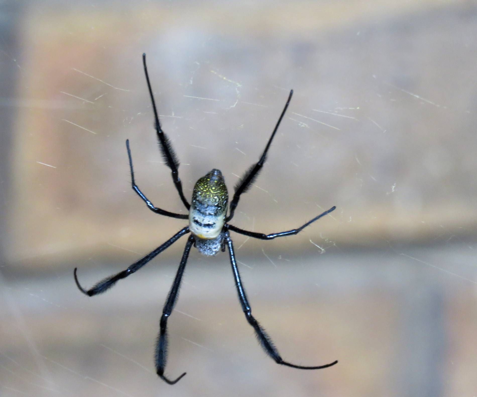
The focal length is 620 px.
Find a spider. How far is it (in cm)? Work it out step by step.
Pixel: (202, 237)
Edge pixels: (145, 56), (183, 373)
Size in the image = sqrt((183 - 145)^2 + (373 - 56)^2) = 319 px
Actual size ≈ 9.3 cm
Distance from the camera = focal length * actual size / size in the image = 620 * 9.3 / 319 = 18.1 cm
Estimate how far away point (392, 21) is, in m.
0.225
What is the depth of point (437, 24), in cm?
22.3
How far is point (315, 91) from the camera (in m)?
0.221
